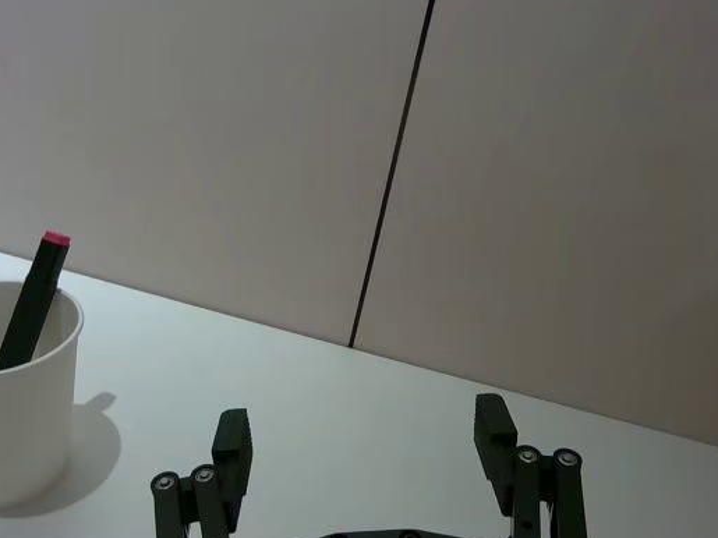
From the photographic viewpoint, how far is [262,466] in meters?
0.400

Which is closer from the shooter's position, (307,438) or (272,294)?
(307,438)

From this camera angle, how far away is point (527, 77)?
38.2 cm

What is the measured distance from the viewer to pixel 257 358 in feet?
1.606

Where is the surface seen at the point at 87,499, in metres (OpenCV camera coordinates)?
(-0.174, 0.148, 0.349)

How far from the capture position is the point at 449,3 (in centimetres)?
36.9

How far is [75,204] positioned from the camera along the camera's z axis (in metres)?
0.509

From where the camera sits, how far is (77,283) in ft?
1.748

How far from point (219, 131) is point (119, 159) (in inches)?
4.06

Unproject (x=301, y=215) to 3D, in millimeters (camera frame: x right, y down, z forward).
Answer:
(-49, -46, 470)

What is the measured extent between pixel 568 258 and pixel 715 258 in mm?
106

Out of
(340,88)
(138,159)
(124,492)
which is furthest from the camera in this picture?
(138,159)

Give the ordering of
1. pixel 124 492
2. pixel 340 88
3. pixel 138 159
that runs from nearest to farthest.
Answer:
pixel 124 492 < pixel 340 88 < pixel 138 159

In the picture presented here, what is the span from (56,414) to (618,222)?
0.405 m

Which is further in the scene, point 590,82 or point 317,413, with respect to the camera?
point 317,413

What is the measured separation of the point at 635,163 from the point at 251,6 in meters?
0.301

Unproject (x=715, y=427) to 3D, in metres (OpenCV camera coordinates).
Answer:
(0.317, 0.141, 0.494)

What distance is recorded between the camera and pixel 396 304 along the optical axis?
494mm

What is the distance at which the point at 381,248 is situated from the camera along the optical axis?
469 mm

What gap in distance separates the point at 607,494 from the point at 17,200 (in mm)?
588

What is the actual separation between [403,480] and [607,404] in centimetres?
21.5

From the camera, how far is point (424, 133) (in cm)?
41.5

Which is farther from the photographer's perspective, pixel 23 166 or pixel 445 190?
pixel 23 166
